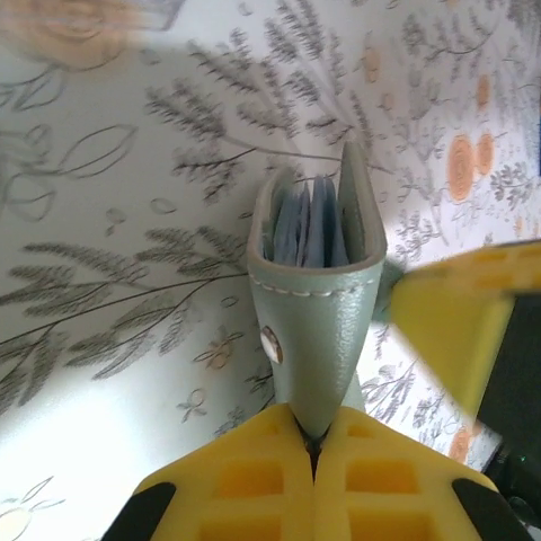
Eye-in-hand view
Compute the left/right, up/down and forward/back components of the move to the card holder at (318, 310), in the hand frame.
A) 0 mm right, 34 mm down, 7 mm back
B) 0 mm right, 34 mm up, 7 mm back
B
